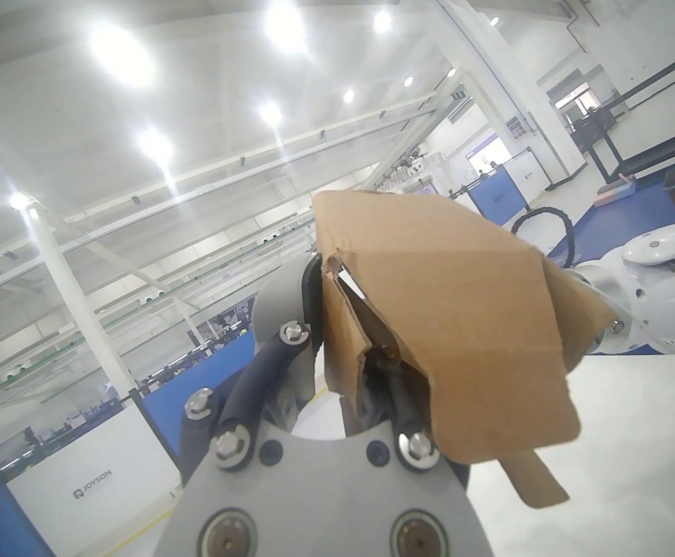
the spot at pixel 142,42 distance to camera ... 3.0 m
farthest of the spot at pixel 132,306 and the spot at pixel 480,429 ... the spot at pixel 132,306
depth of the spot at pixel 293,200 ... 6.5 m
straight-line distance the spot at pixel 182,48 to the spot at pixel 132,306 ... 4.5 m
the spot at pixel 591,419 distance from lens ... 0.4 m
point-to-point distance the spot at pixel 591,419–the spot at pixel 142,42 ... 5.0 m
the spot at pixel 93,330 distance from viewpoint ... 2.7 m
